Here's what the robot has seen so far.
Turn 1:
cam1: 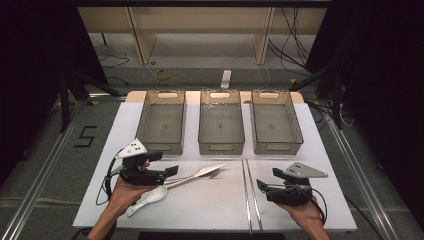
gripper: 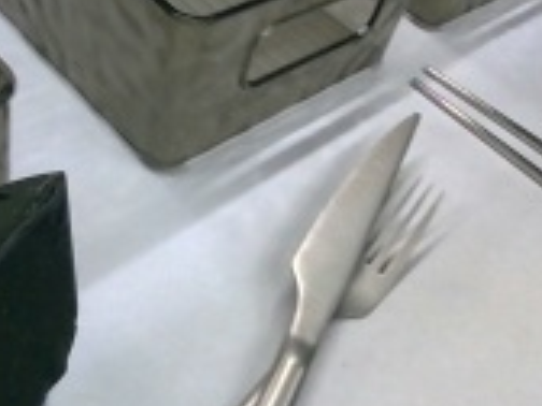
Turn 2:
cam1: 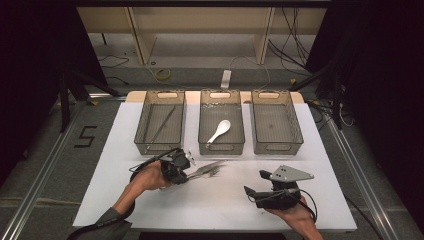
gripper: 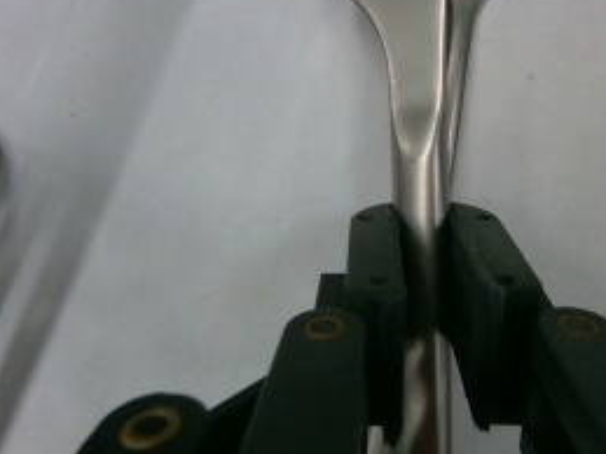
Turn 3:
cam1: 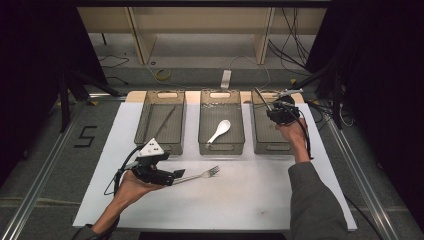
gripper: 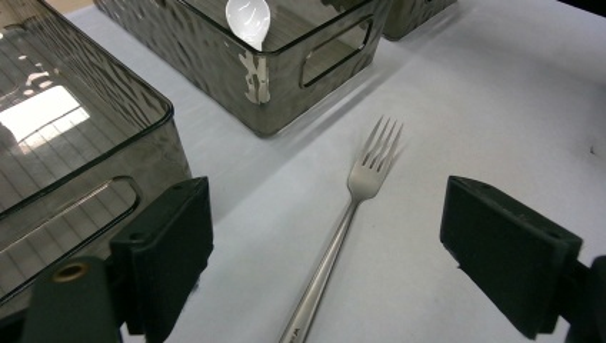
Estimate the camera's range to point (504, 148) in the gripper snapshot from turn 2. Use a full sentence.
The distance between the lens and point (504, 148) in the gripper snapshot from turn 2 is 4.1 in.
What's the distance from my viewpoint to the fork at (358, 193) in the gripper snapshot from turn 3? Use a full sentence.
The z-distance from the camera to the fork at (358, 193) in the gripper snapshot from turn 3 is 8.6 in.
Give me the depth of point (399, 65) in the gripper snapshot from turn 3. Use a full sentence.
The depth of point (399, 65) in the gripper snapshot from turn 3 is 12.0 in.
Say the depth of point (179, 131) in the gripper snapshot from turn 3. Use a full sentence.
The camera's distance to point (179, 131) in the gripper snapshot from turn 3 comes out to 9.3 in.
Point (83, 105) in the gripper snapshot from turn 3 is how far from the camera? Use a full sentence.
The image puts point (83, 105) in the gripper snapshot from turn 3 at a depth of 9.4 in.
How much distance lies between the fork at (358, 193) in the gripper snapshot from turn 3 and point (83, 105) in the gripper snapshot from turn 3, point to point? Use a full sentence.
The fork at (358, 193) in the gripper snapshot from turn 3 and point (83, 105) in the gripper snapshot from turn 3 sit about 8.7 in from each other.
